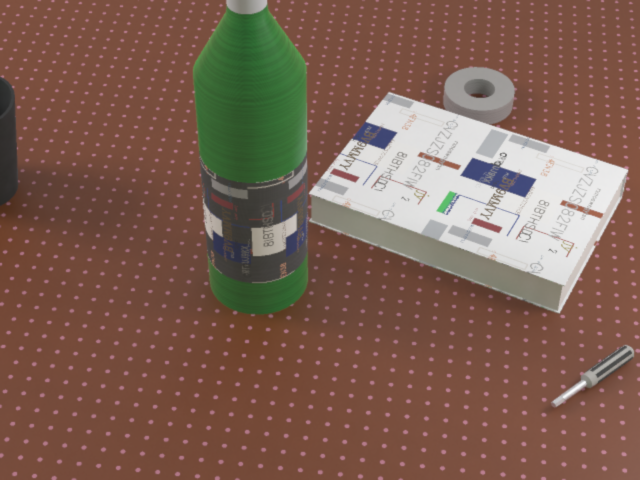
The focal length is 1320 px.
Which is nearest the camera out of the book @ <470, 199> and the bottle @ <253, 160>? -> The bottle.
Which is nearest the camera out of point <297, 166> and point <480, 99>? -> Point <297, 166>.
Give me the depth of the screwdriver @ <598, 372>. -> About 1.092 m.
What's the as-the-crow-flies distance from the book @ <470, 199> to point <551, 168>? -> About 0.090 m.
